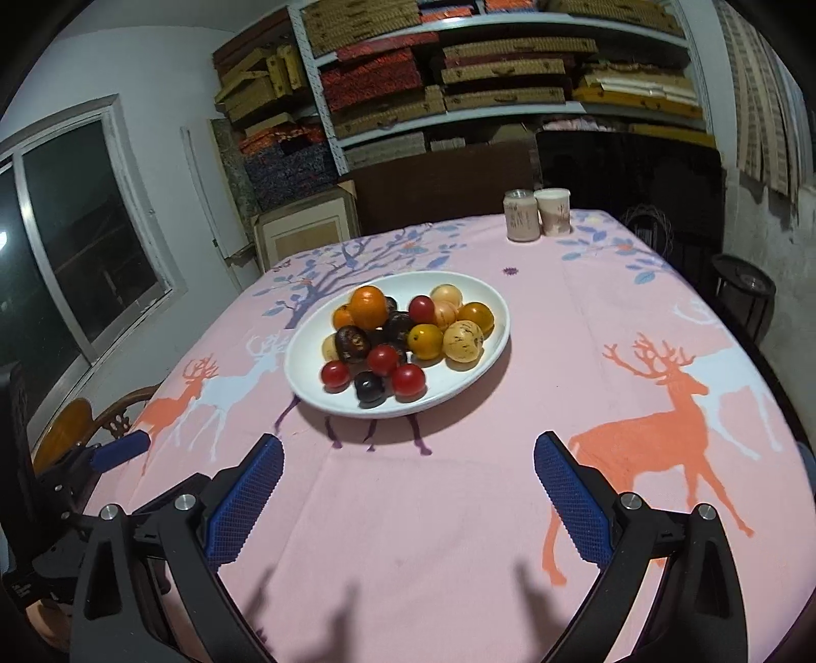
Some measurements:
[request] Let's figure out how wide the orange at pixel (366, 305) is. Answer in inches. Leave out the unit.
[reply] 1.5
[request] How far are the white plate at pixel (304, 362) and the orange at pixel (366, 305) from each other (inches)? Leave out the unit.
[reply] 4.3
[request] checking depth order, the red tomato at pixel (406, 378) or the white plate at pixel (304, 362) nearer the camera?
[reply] red tomato
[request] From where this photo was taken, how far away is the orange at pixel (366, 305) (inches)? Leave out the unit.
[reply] 12.5
